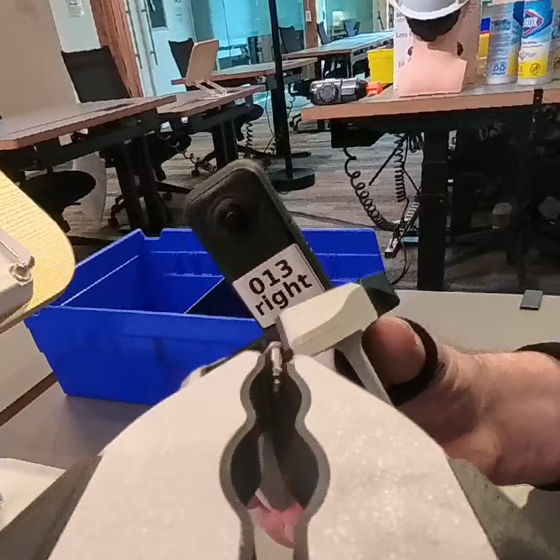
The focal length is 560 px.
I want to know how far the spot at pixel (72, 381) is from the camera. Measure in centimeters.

52.9

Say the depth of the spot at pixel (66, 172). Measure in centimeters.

306.5

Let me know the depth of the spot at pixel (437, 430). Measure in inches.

10.2

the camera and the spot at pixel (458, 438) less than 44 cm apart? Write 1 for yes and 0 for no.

1

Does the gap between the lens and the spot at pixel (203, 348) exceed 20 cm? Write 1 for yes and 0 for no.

1

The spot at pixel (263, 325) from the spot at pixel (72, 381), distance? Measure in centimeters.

30.5

